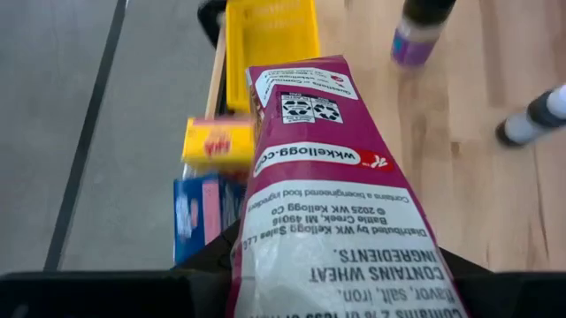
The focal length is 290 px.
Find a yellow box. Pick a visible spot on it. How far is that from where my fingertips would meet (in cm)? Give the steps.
Where the fingertips would meet: pixel (312, 212), depth ≈ 11.0 cm
Yellow box: pixel (218, 138), depth ≈ 23.6 cm
Forward = object depth - fingertip depth = 23.6 - 11.0 = 12.6 cm
Right of the fingertips ≈ -6.5 cm
Down from the fingertips ≈ -3.9 cm
Distance = sqrt(forward^2 + right^2 + down^2) = sqrt(12.6^2 + (-6.5)^2 + (-3.9)^2) = 14.7 cm
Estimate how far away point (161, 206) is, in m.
1.250
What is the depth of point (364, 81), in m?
0.368
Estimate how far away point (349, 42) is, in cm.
38.7
